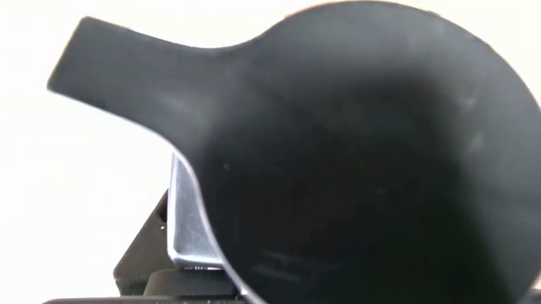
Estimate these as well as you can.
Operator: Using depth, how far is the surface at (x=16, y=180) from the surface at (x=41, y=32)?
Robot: 175 millimeters
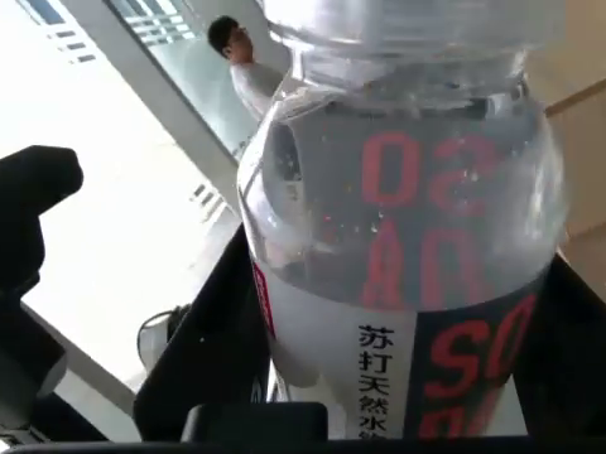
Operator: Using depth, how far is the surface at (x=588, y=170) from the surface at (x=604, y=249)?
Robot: 140 millimeters
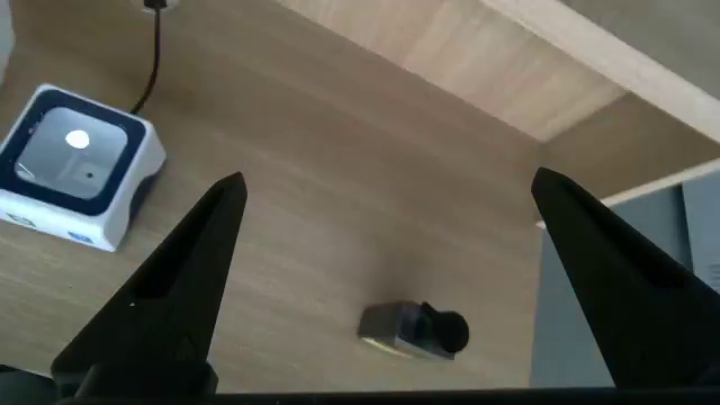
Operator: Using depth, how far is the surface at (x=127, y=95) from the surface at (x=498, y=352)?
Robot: 522 millimeters
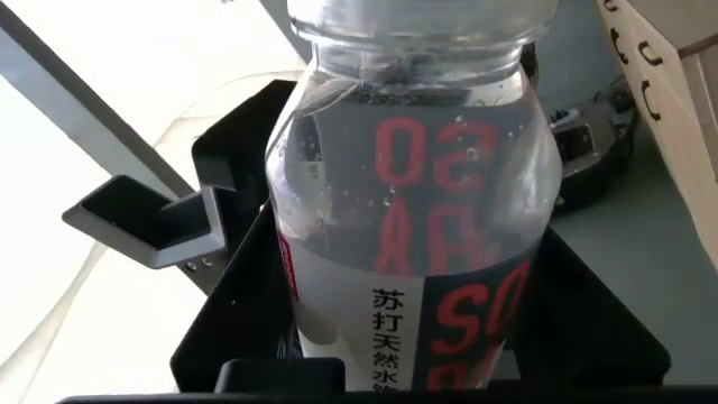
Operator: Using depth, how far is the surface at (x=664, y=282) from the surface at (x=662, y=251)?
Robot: 139 millimeters
